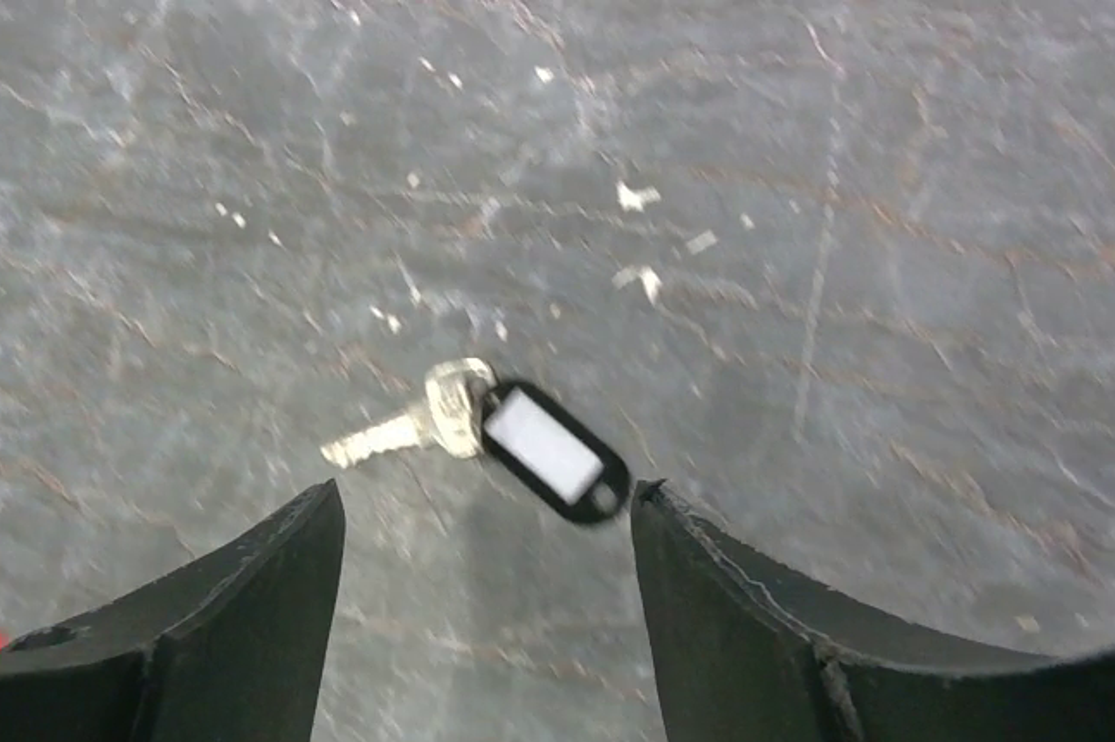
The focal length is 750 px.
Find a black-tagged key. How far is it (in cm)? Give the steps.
Position in the image: (566, 465)
Endpoints: (525, 485), (579, 422)
Size in pixels = √((579 - 525)² + (485 - 422)²) = 83 px
Real size ≈ 2.2 cm
Distance = focal length · real size / size in pixels = 750 · 2.2 / 83 = 19.9 cm
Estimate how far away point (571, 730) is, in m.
0.19
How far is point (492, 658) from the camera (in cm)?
19.5
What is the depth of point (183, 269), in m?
0.23
